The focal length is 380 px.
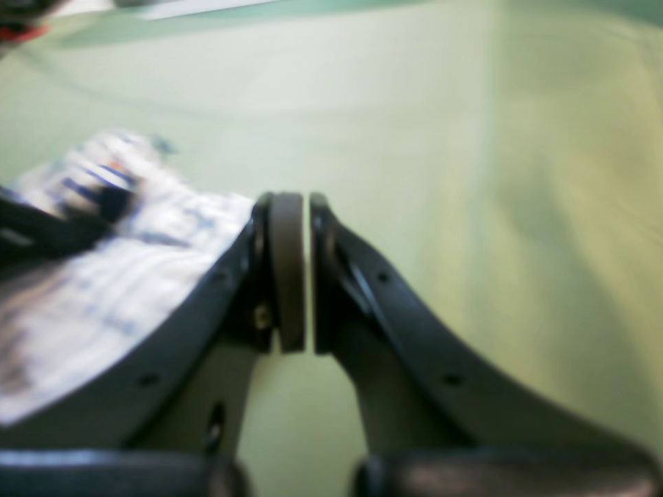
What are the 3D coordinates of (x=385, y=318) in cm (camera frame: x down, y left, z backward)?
(1.3, -1.0, -7.1)

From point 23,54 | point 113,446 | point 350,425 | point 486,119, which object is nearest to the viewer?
point 113,446

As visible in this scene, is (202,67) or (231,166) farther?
(202,67)

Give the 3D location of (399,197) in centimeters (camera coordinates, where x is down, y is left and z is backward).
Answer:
(-3.8, -5.0, -28.6)

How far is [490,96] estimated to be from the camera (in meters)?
0.332

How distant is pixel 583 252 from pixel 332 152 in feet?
0.640

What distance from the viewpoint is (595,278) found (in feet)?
0.737

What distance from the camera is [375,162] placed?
0.311 meters

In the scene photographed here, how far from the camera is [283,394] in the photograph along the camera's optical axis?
218mm

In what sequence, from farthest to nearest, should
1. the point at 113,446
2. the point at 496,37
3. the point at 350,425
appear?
the point at 496,37 > the point at 350,425 > the point at 113,446

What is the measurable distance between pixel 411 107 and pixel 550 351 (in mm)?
229

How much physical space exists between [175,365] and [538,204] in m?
0.261

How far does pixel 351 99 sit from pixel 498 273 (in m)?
0.219

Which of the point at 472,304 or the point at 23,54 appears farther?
the point at 23,54

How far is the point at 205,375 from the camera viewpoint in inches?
2.51

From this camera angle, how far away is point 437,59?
14.89 inches

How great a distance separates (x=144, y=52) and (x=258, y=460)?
1.847ft

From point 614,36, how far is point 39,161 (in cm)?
59.0

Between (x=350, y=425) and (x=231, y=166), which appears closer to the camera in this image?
(x=350, y=425)

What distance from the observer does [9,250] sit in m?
0.223

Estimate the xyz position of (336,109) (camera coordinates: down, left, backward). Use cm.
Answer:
(-13.2, -0.4, -36.1)

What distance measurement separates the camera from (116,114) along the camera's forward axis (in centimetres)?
43.7

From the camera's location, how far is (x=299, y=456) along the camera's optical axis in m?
0.196
